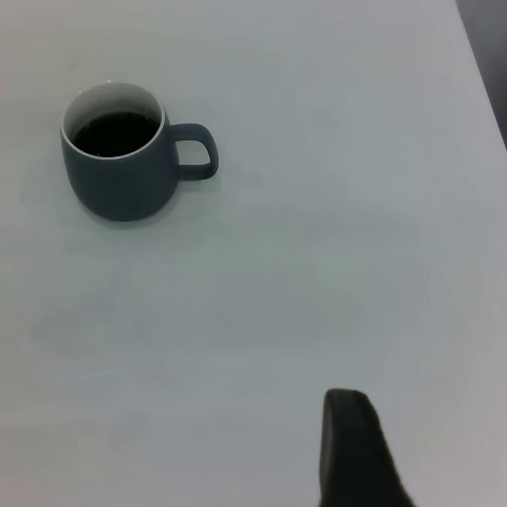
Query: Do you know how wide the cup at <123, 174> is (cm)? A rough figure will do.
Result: 9cm
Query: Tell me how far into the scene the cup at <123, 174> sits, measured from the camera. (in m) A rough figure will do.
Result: 0.46m
